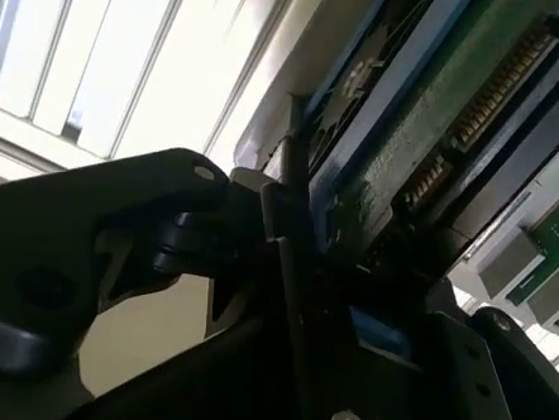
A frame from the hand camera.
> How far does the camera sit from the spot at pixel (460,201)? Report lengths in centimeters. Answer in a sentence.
Relative to the camera, the spot at pixel (460,201) sits at a depth of 10.3cm.
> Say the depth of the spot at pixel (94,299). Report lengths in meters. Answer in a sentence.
The spot at pixel (94,299) appears at a camera distance of 0.074m.
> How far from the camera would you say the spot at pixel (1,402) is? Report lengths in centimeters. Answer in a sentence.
In camera coordinates, the spot at pixel (1,402) has a depth of 6.4cm.
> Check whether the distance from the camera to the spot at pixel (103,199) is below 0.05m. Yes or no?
No.
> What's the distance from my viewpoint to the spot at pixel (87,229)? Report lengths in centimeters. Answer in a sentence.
The camera is separated from the spot at pixel (87,229) by 8.4cm.
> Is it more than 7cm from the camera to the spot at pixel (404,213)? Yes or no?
Yes.
